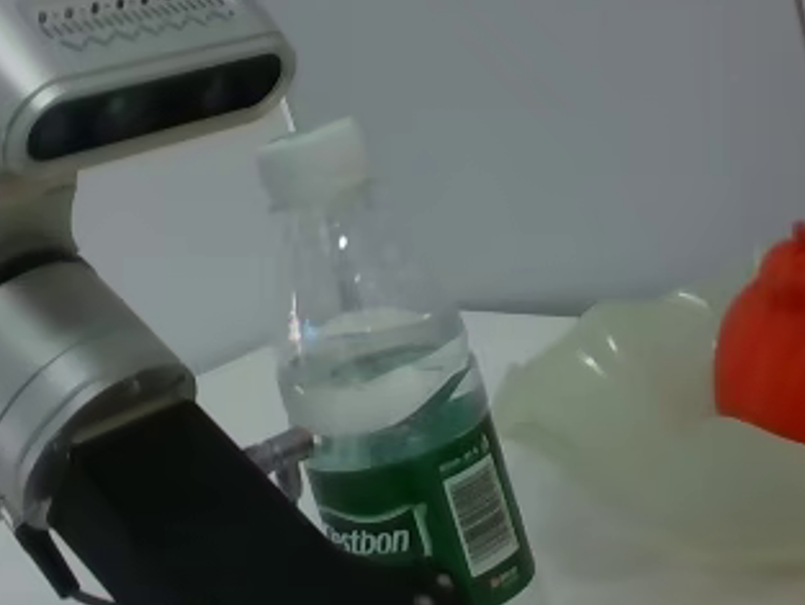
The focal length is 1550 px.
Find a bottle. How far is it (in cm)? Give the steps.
Pixel: (376, 369)
Edge pixels: (296, 426), (476, 370)
Apparent size = sqrt((476 - 296)^2 + (426 - 370)^2) = 189 px
Real size: about 5.6 cm
Distance from the camera = focal length * real size / apparent size = 1550 * 5.6 / 189 = 45.9 cm
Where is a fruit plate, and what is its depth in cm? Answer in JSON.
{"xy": [615, 402], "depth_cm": 59.1}
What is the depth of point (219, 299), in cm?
101.0
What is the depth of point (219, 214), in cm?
100.7
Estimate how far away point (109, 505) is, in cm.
37.5
